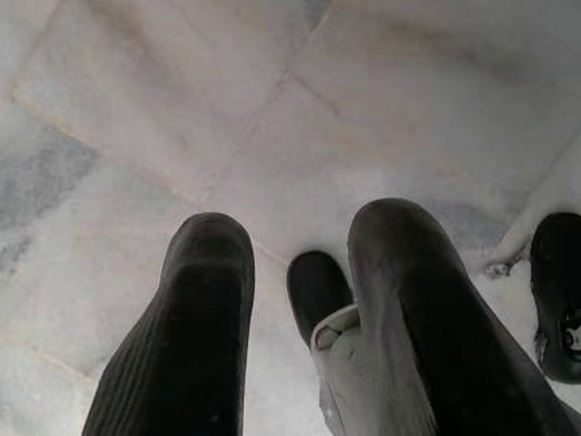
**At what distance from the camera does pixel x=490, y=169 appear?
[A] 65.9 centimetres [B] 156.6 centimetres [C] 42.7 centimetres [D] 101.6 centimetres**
A

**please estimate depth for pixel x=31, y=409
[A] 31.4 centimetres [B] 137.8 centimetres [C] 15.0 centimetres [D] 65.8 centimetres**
D

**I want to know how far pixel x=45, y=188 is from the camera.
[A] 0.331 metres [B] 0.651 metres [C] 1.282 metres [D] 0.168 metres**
B

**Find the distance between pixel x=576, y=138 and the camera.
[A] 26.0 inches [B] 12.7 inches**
A

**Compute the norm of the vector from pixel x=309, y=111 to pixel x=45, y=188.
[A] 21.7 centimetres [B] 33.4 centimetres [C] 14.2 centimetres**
B

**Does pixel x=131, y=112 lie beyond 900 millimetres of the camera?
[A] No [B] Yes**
A

